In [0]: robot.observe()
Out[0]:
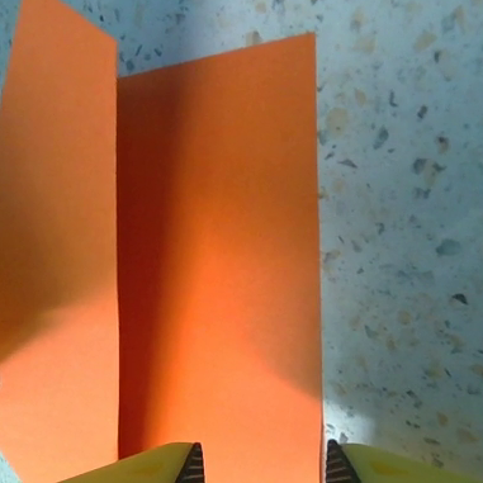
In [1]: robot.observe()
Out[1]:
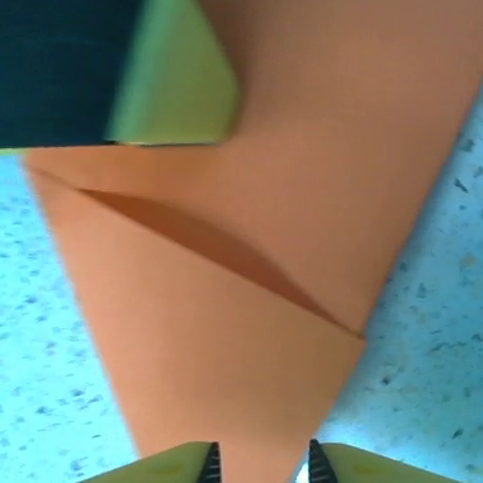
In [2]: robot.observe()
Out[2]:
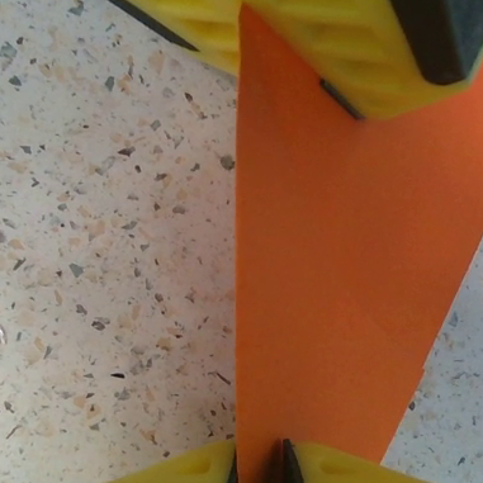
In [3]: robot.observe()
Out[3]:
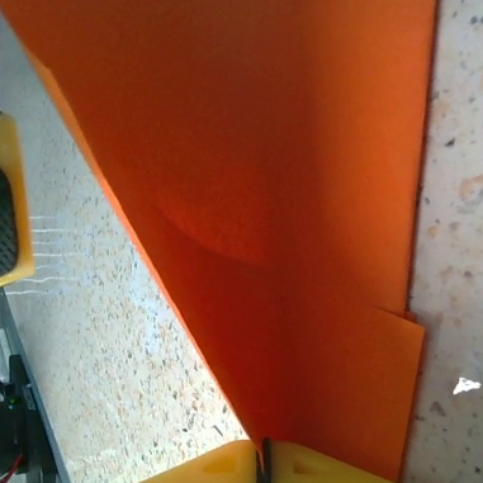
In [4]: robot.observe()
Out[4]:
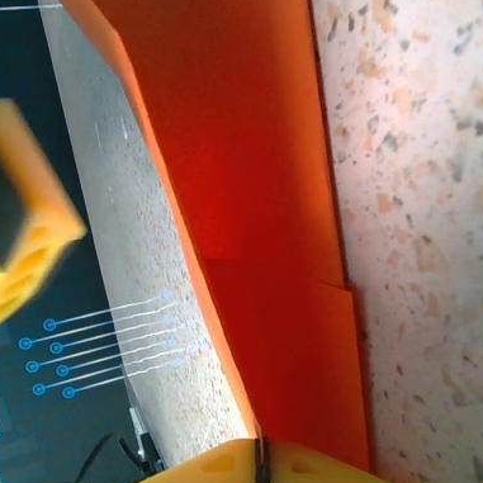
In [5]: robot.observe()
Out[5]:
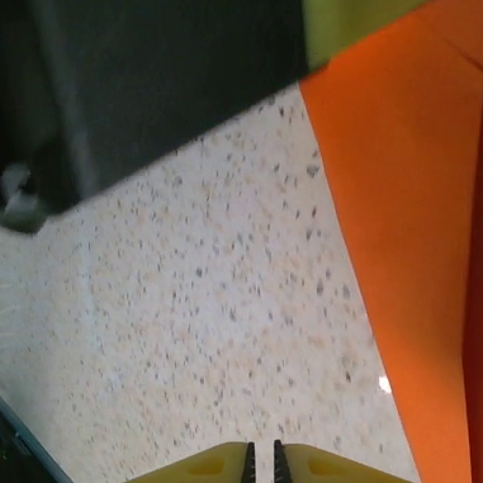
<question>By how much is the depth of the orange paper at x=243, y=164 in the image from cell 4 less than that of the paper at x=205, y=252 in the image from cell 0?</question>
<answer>3.9 centimetres</answer>
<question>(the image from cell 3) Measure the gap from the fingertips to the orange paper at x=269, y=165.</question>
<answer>5.5 centimetres</answer>
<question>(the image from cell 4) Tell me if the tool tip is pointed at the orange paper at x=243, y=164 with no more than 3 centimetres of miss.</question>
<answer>No</answer>
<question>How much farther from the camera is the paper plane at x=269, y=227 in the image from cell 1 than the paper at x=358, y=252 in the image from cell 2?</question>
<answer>2.3 centimetres</answer>
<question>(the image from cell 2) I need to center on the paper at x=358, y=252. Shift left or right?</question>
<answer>Right</answer>
